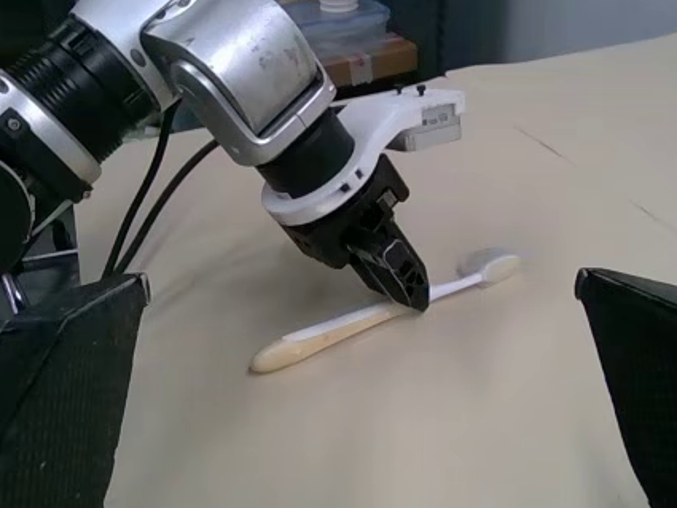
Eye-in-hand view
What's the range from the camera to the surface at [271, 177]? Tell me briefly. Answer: 29.6 cm from the camera.
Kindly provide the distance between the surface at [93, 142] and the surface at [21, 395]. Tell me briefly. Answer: Around 23.4 cm, point to point.
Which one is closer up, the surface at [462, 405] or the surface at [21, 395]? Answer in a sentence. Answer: The surface at [21, 395] is closest.
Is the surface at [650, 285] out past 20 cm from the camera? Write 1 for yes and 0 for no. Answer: 0
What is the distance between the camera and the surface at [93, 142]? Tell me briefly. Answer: Roughly 27.5 cm.
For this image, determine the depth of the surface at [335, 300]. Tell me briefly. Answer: 38.5 cm.
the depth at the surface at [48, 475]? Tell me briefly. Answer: Roughly 6.7 cm from the viewpoint.
